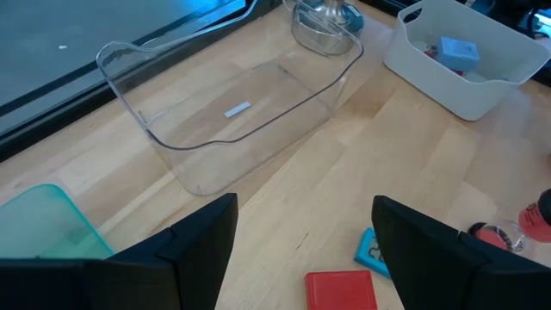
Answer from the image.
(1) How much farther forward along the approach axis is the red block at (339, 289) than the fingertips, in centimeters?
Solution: about 10.3 cm
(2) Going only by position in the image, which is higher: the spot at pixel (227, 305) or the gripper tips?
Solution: the gripper tips
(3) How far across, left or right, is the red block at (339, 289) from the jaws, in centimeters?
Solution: right: 4.6 cm
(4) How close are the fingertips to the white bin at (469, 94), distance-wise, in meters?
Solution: about 0.395 m
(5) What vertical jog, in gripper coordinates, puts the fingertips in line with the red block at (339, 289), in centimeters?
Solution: down: 14.6 cm
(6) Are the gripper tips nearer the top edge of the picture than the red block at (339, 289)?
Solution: yes
